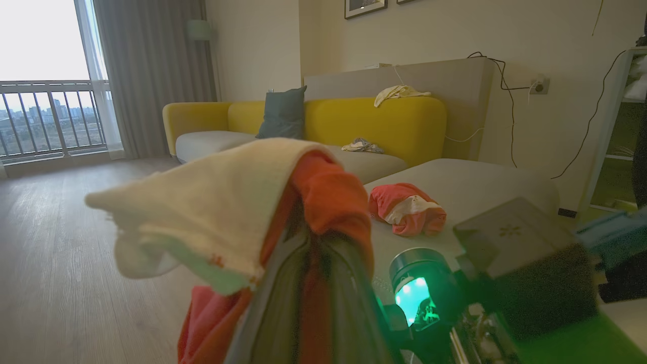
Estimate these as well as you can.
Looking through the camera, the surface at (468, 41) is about 1.57 m away.
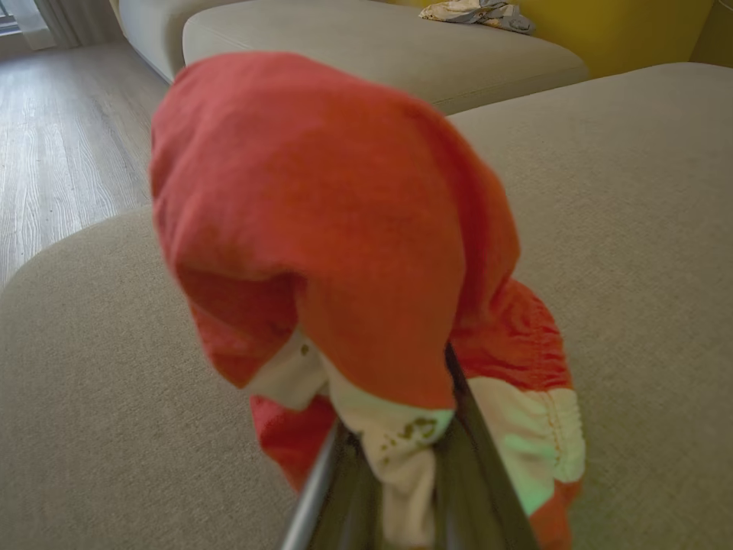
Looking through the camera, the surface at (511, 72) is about 0.62 m away.
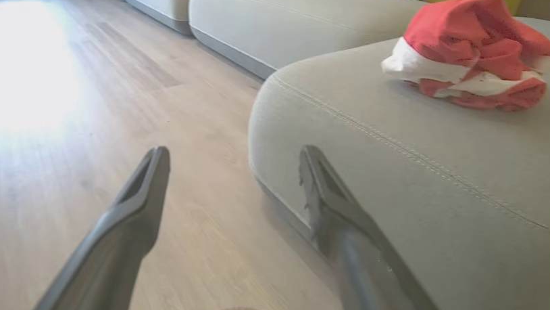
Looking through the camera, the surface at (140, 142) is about 0.97 m away.
